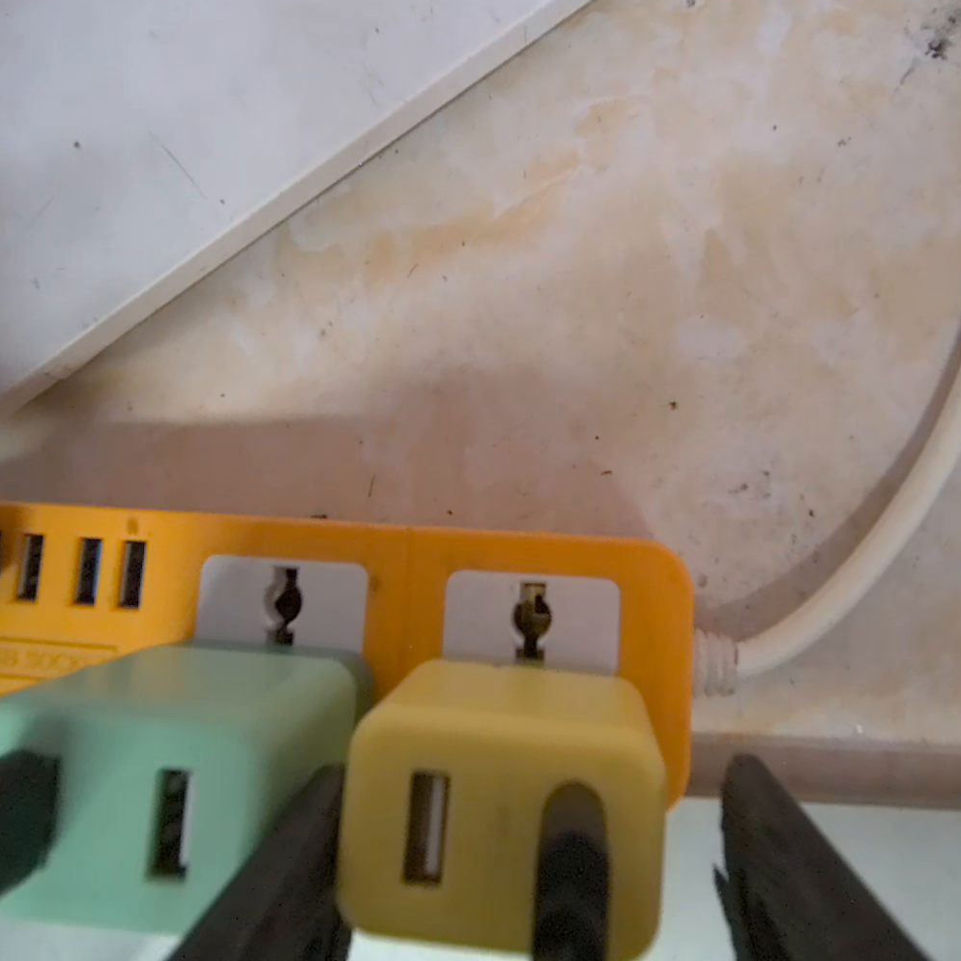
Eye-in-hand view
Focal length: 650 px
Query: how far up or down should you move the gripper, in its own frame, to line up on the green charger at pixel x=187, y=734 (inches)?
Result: Up by 0.7 in.
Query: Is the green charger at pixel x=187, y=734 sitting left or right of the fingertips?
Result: Left.
